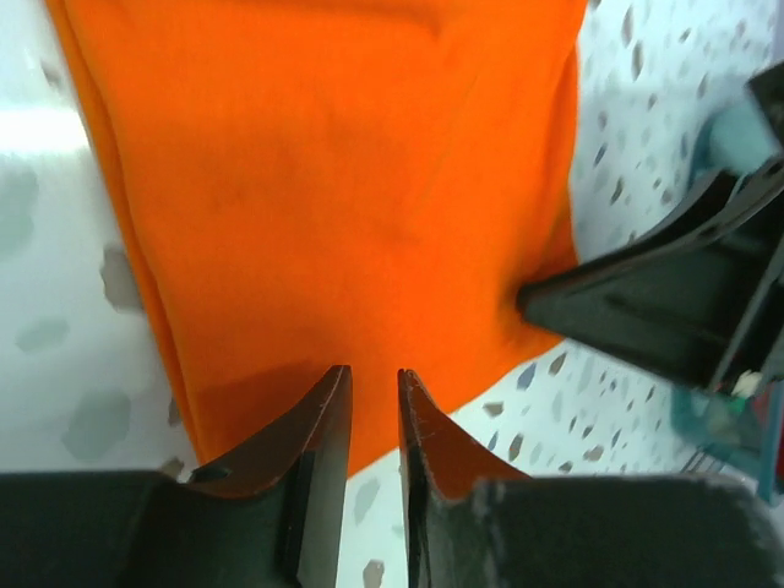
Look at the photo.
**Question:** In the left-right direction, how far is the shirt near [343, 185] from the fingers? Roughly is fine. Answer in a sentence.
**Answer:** To be in line with the shirt near [343, 185], the fingertips should slide 1 cm left.

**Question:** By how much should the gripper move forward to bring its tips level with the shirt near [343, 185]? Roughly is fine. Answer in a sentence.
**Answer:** Counting only the direction the gripper points, the shirt near [343, 185] is ahead of the jaw tips by 6 cm.

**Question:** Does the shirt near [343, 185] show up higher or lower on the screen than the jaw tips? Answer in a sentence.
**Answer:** The shirt near [343, 185] is higher in the camera image.

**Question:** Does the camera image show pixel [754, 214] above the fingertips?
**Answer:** Yes.

